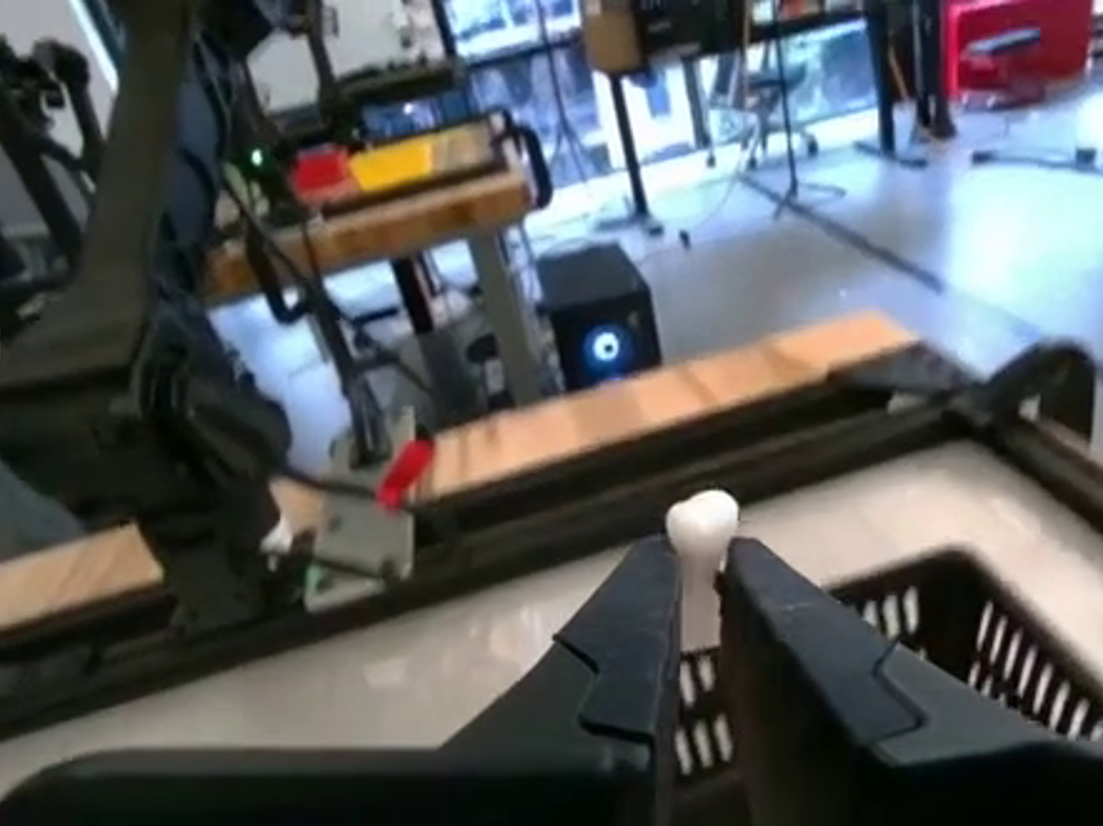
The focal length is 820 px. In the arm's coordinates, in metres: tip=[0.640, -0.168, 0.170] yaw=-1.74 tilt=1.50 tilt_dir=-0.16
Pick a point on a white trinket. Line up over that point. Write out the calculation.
White trinket: at (701, 524)
Where the gripper would land: below the picture
Offset right in the picture ≈ 0.000 m
Offset up in the picture ≈ 0.002 m
Picture right, in the arm's axes = (cos(yaw), sin(yaw)) = (cos(-1.74), sin(-1.74)) = (-0.168, -0.986)
Picture up, in the arm's axes = (-sin(yaw), cos(yaw)) = (0.986, -0.168)
Move = offset right × picture right + offset up × picture up = 0.000 × (-0.168, -0.986) + 0.002 × (0.986, -0.168) = (0.002, 0.000) m
Target = tip + move = (0.640, -0.168) + (0.002, 0.000) = (0.642, -0.168) m
Length of the move = √(0.002² + 0.000²) = 0.002 m
Already lined up (within 0.02 m)? 0.002 < 0.02, so yes
